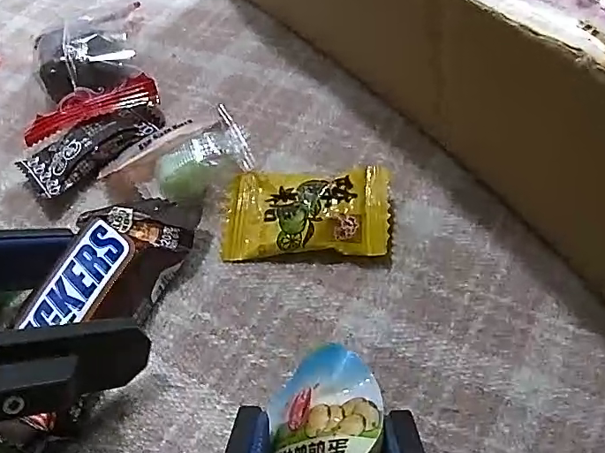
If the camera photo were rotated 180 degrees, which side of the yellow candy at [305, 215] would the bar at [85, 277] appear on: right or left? right
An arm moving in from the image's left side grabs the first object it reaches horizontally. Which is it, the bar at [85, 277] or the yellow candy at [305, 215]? the bar
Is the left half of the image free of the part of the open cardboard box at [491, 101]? yes
